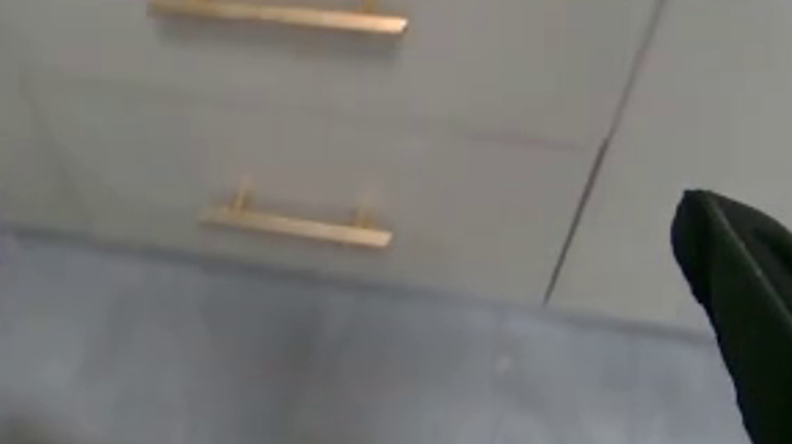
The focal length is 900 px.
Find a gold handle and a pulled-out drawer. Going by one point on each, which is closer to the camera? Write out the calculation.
Gold handle: at (177, 4), depth ≈ 55.2 cm
Pulled-out drawer: at (293, 191), depth ≈ 73.9 cm
Comparison: 55.2 < 73.9
Answer: gold handle
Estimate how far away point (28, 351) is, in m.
0.855
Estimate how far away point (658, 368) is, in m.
0.799
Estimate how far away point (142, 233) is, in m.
0.866
